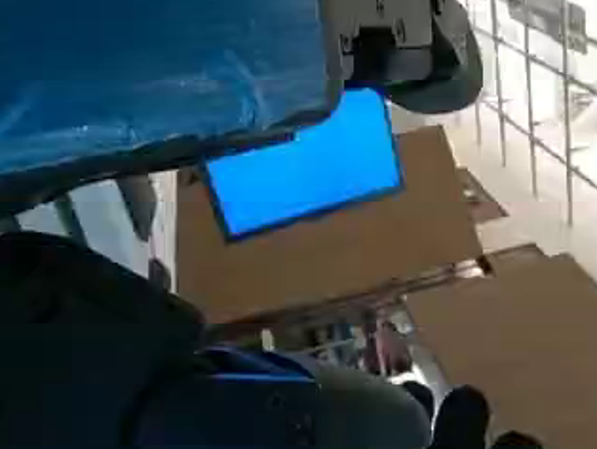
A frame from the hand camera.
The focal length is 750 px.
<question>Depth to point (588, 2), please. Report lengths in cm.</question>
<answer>About 414.3cm.</answer>
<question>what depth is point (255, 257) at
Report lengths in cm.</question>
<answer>About 420.7cm.</answer>
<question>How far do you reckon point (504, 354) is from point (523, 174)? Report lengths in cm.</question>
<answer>About 258.0cm.</answer>
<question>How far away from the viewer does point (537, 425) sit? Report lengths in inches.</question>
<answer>About 98.8in.</answer>
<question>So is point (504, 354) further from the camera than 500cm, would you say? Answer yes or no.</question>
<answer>No.</answer>
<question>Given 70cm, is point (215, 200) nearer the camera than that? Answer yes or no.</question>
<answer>No.</answer>
